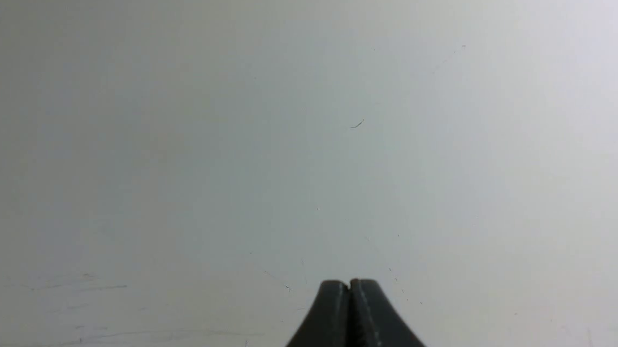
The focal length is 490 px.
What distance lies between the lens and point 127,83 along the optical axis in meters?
0.522

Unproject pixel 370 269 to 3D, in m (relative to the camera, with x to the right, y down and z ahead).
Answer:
(0.069, 0.107, 0.544)

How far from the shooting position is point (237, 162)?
532mm

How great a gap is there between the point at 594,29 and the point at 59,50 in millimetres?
562

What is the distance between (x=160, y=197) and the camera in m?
0.535

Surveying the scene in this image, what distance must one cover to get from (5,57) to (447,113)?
464mm

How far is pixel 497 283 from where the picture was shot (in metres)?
0.550

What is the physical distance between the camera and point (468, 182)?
21.37 inches

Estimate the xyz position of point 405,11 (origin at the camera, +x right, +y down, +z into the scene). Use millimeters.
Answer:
(102, -170, 520)

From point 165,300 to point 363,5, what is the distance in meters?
0.383

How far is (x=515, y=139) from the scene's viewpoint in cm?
53.6

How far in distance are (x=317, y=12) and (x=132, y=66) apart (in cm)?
20.1

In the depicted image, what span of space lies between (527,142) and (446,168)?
3.64 inches

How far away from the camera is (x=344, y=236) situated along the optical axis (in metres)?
0.544

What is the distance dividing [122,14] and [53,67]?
3.54 inches

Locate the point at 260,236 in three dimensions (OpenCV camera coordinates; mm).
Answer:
(-53, 69, 541)

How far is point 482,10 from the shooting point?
0.521m

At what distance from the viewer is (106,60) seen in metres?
0.519
